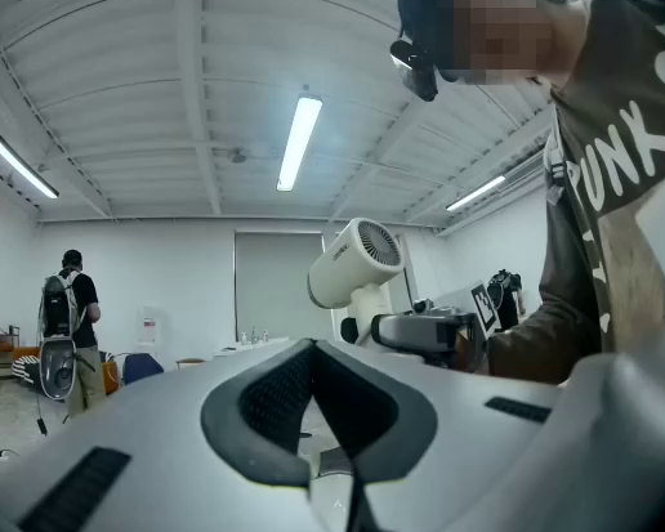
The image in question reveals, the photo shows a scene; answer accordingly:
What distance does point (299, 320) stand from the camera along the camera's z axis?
3013mm

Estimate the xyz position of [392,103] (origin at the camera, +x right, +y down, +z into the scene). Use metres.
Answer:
(0.617, -1.527, 1.475)

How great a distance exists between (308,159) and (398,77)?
1.29 metres

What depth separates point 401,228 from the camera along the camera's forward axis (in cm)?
410.3

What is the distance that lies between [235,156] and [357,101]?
4.022 feet

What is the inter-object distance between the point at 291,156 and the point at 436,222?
12.782 ft

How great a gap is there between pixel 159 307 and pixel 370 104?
3574mm

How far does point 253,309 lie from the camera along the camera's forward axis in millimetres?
2755

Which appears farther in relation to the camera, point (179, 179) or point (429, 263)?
point (429, 263)

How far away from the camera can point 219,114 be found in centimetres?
124.1

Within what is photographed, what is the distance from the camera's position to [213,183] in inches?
74.16

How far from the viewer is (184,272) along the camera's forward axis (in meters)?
2.37

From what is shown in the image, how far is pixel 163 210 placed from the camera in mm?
2225

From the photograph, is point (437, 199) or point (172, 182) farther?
point (437, 199)

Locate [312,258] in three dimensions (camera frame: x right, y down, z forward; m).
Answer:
(-0.341, -0.131, 3.321)

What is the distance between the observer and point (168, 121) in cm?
110.2

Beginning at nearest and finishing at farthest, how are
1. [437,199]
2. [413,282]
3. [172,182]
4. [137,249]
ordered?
[172,182] → [137,249] → [437,199] → [413,282]

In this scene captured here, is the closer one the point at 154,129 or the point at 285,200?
the point at 154,129

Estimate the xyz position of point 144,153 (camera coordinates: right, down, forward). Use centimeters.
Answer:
(-199.1, -117.7, 131.3)

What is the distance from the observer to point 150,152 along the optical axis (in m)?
1.33

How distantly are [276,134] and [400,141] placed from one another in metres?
1.28

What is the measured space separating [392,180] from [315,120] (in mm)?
1827

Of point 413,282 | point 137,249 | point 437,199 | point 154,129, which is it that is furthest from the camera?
point 413,282
